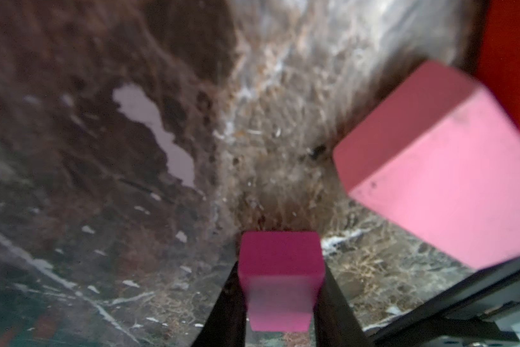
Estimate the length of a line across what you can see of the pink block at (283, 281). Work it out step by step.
Physical size ≈ 2.8 cm
Endpoints: (240, 281), (323, 281)
Apparent size = 323 - 240 = 83 px
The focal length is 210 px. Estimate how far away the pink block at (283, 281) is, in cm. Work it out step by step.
Distance from the camera = focal length * physical size / apparent size = 210 * 2.8 / 83 = 7.1 cm
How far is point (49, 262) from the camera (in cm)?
9.2
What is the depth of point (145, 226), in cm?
7.7
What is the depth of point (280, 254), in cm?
7.2
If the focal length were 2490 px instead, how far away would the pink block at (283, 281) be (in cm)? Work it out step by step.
Distance from the camera = focal length * physical size / apparent size = 2490 * 2.8 / 83 = 84.0 cm
